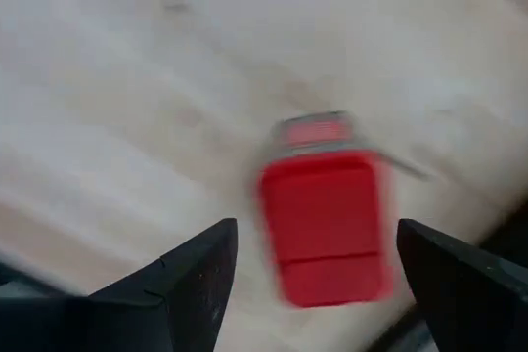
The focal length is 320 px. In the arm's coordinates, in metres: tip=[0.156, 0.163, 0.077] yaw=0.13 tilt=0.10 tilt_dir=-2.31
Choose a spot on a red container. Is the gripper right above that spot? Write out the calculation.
Red container: pixel (328, 225)
Spot straight below the gripper: (320, 218)
Gap right in the image ≈ 0.004 m
Gap up in the image ≈ -0.003 m
Image right, in the arm's axes = (cos(yaw), sin(yaw)) = (cos(0.13), sin(0.13)) = (0.992, 0.130)
Image up, in the arm's axes = (-sin(yaw), cos(yaw)) = (-0.130, 0.992)
Move = gap right × image right + gap up × image up = 0.004 × (0.992, 0.130) + (-0.003) × (-0.130, 0.992) = (0.004, -0.002) m
Target = tip + move = (0.156, 0.163) + (0.004, -0.002) = (0.160, 0.161) m
Distance to move = √(0.004² + (-0.002)²) = 0.004 m
Lined up (within 0.02 m)? 0.004 < 0.02, so yes
